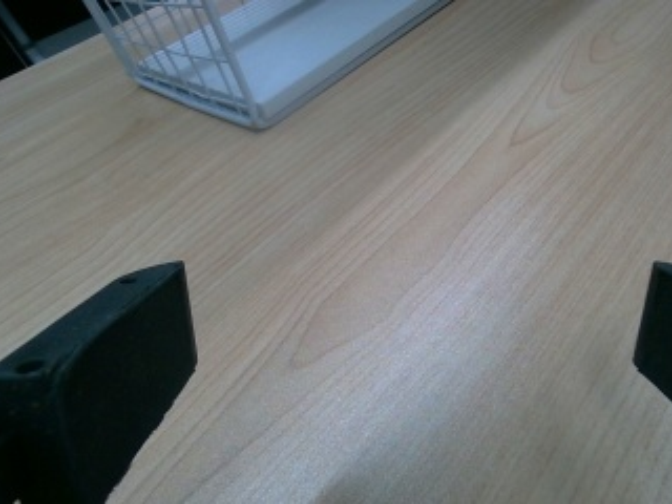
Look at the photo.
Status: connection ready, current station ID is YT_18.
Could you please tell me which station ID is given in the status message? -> Station ID YT_18
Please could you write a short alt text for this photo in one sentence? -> Two dark gripper jaws over a light wood-grain surface, with a white wire basket at the top.
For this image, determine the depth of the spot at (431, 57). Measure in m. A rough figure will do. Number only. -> 0.26
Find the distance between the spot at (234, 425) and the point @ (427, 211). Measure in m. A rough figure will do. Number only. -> 0.10
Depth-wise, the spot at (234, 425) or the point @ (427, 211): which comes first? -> spot at (234, 425)
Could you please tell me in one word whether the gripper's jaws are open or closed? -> Open
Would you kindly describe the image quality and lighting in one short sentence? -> The image is slightly soft and grainy, with dim lighting and a pale reflection on the surface.
